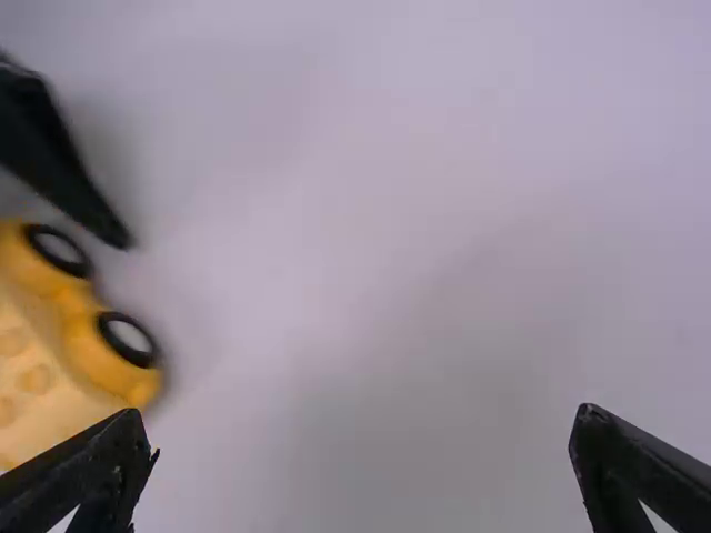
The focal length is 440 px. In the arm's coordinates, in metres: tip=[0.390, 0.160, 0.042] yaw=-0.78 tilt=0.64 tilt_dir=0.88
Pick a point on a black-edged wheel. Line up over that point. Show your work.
Black-edged wheel: pixel (48, 241)
Where the gripper would land: (374, 395)
Offset right in the picture: about -0.124 m
Offset up in the picture: about 0.060 m
Picture right, in the arm's axes = (cos(yaw), sin(yaw)) = (cos(-0.78), sin(-0.78)) = (0.711, -0.703)
Picture up, in the arm's axes = (-sin(yaw), cos(yaw)) = (0.703, 0.711)
Move = offset right * picture right + offset up * picture up = -0.124 * (0.711, -0.703) + 0.060 * (0.703, 0.711) = (-0.046, 0.130) m
Target = tip + move = (0.390, 0.160) + (-0.046, 0.130) = (0.344, 0.290) m
Distance to move = sqrt((-0.046)^2 + 0.130^2) = 0.138 m
Already lined up (within 0.02 m)? 0.138 >= 0.02, so no
